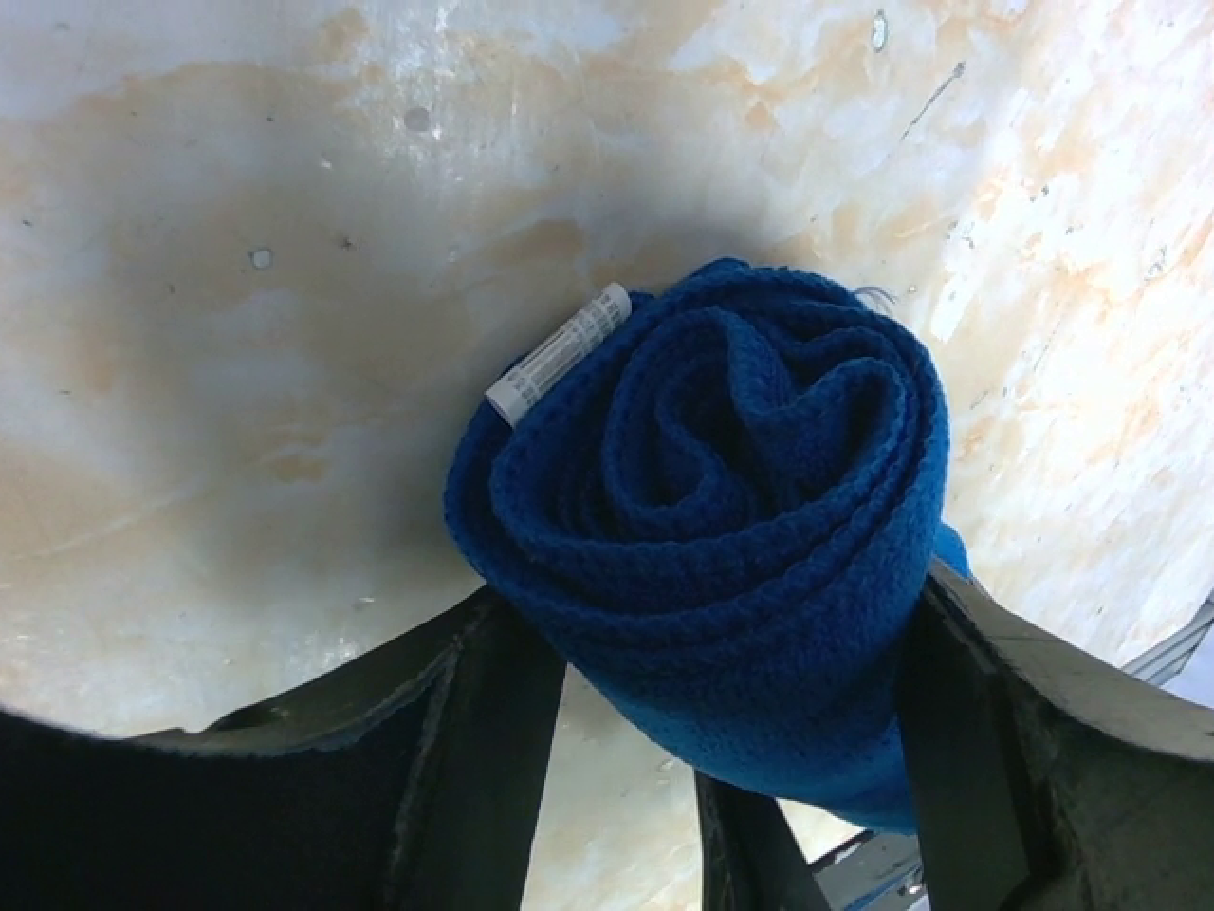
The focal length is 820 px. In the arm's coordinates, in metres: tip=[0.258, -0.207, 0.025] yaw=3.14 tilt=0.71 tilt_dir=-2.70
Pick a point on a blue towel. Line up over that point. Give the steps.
Blue towel: at (693, 517)
Spot straight below the gripper: (721, 561)
Gap right in the image ≈ -0.019 m
Gap up in the image ≈ 0.032 m
Image right, in the arm's axes = (cos(yaw), sin(yaw)) = (cos(3.14), sin(3.14)) = (-1.000, 0.002)
Image up, in the arm's axes = (-sin(yaw), cos(yaw)) = (-0.002, -1.000)
Move = gap right · image right + gap up · image up = -0.019 · (-1.000, 0.002) + 0.032 · (-0.002, -1.000) = (0.019, -0.032) m
Goal = tip + move = (0.258, -0.207) + (0.019, -0.032) = (0.277, -0.239) m
Distance to move = √(0.019² + (-0.032)²) = 0.037 m
Already lined up (within 0.02 m)? 0.037 ≥ 0.02, so no
